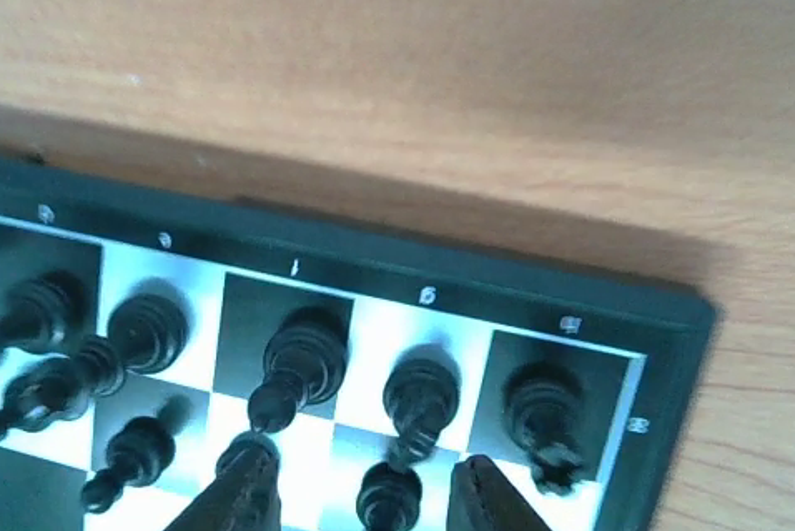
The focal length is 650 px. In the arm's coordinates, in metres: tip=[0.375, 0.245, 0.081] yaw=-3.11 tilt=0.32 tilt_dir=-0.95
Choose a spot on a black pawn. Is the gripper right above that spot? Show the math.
Black pawn: pixel (305, 358)
Where the gripper would land: (416, 345)
Offset right in the picture ≈ -0.024 m
Offset up in the picture ≈ -0.001 m
Picture right, in the arm's axes = (cos(yaw), sin(yaw)) = (cos(-3.11), sin(-3.11)) = (-1.000, -0.032)
Picture up, in the arm's axes = (-sin(yaw), cos(yaw)) = (0.032, -1.000)
Move = offset right × picture right + offset up × picture up = -0.024 × (-1.000, -0.032) + (-0.001) × (0.032, -1.000) = (0.024, 0.002) m
Goal = tip + move = (0.375, 0.245) + (0.024, 0.002) = (0.399, 0.247) m
Length of the move = √(0.024² + 0.002²) = 0.024 m
Lined up (within 0.02 m)? 0.024 ≥ 0.02, so no
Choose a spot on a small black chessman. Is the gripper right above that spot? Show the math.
Small black chessman: pixel (83, 405)
Where the gripper would land: (416, 345)
Offset right in the picture ≈ -0.061 m
Offset up in the picture ≈ -0.002 m
Picture right, in the arm's axes = (cos(yaw), sin(yaw)) = (cos(-3.11), sin(-3.11)) = (-1.000, -0.032)
Picture up, in the arm's axes = (-sin(yaw), cos(yaw)) = (0.032, -1.000)
Move = offset right × picture right + offset up × picture up = -0.061 × (-1.000, -0.032) + (-0.002) × (0.032, -1.000) = (0.061, 0.004) m
Goal = tip + move = (0.375, 0.245) + (0.061, 0.004) = (0.436, 0.249) m
Length of the move = √(0.061² + 0.004²) = 0.061 m
Lined up (within 0.02 m)? 0.061 ≥ 0.02, so no
